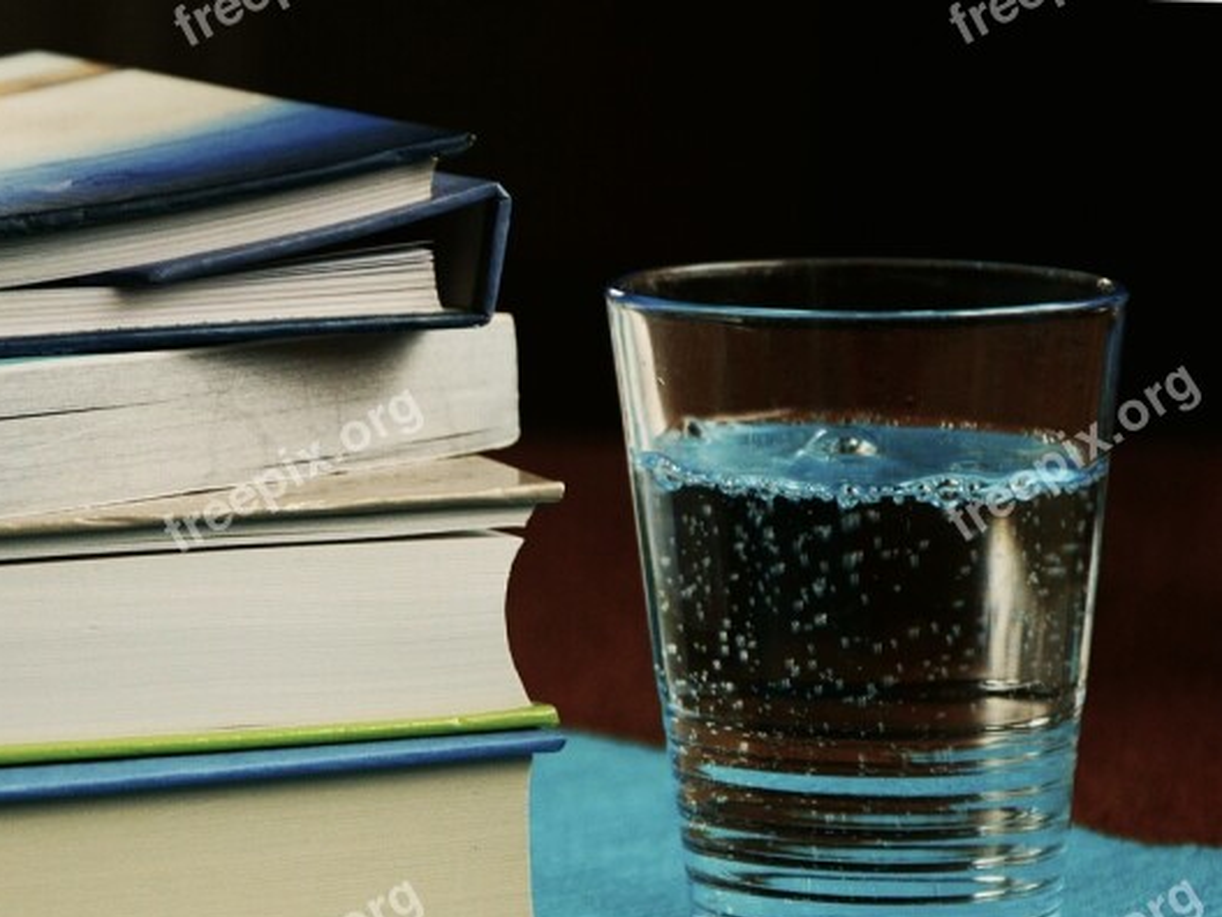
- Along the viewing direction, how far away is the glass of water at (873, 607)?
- I'd estimate 57.0 centimetres.
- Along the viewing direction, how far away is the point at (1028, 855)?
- I'd estimate 58.7 centimetres.
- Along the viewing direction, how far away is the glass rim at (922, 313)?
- I'd estimate 56.3 centimetres.
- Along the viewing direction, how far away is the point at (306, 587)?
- I'd estimate 57.8 centimetres.
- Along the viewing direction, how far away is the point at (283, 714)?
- I'd estimate 57.9 centimetres.
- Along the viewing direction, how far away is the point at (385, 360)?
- I'd estimate 59.9 centimetres.
